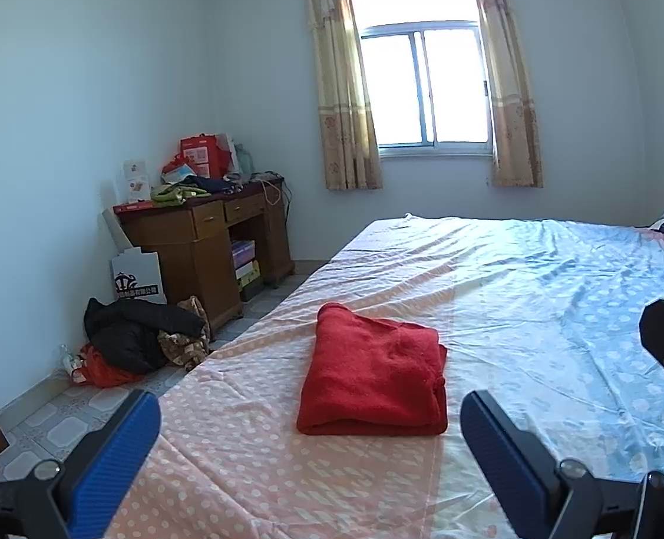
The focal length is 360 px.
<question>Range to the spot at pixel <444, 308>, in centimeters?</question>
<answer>It's about 73.2 centimeters away.</answer>
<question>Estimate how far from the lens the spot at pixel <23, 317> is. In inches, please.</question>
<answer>It's roughly 49.8 inches from the lens.</answer>
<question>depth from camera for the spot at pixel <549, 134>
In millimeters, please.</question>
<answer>Somewhere near 1999 millimeters.</answer>
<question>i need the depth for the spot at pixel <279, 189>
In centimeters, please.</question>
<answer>Its depth is about 265.8 centimeters.</answer>
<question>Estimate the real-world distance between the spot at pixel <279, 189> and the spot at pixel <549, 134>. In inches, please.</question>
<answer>Roughly 79.2 inches.</answer>
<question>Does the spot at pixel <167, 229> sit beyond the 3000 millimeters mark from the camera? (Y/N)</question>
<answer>N</answer>
